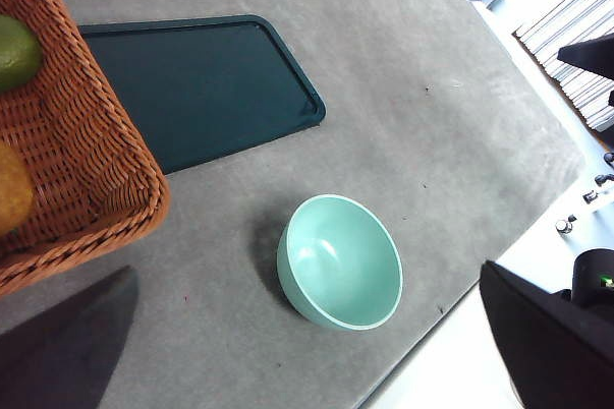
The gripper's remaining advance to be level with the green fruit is 22.4 cm.
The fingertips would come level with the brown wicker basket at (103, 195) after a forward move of 20.6 cm.
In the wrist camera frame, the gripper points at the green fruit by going up.
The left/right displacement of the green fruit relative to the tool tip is 21.0 cm left.
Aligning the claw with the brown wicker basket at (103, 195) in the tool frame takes 15.4 cm left and 6.9 cm down.
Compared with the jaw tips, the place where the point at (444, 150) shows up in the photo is higher.
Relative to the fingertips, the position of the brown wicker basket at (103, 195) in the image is higher.
